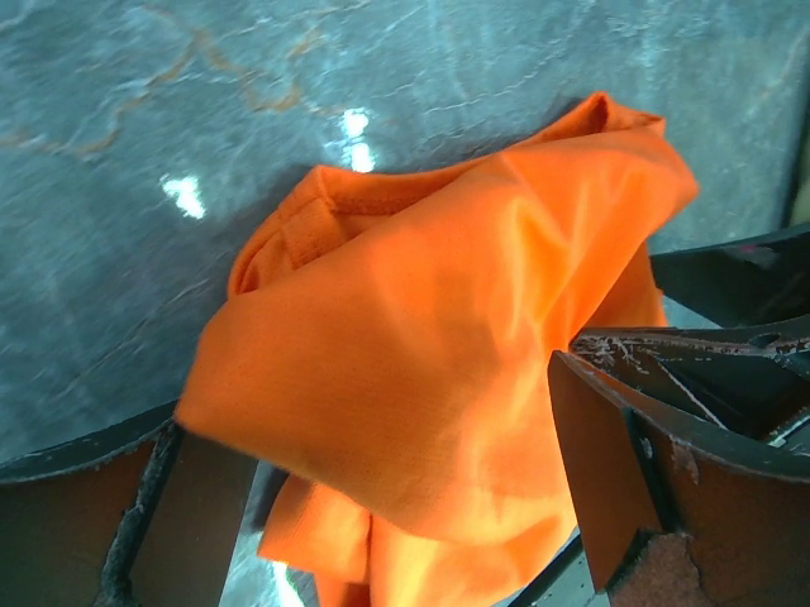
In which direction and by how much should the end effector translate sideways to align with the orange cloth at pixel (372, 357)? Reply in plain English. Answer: The left/right gap between the gripper fingers and the orange cloth measures 7 millimetres to the left.
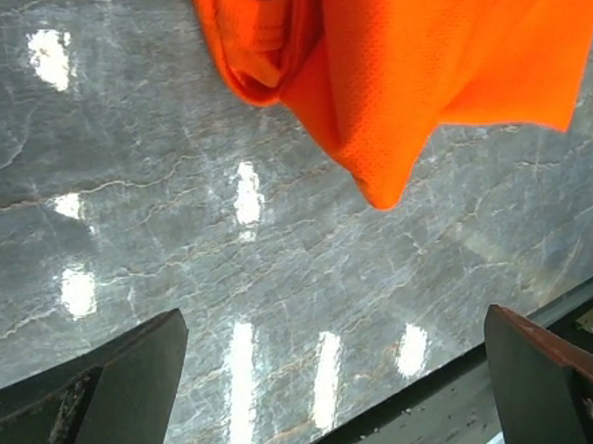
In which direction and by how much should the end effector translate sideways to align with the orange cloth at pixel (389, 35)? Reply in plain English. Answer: The left/right gap between the gripper fingers and the orange cloth measures 15 millimetres to the right.
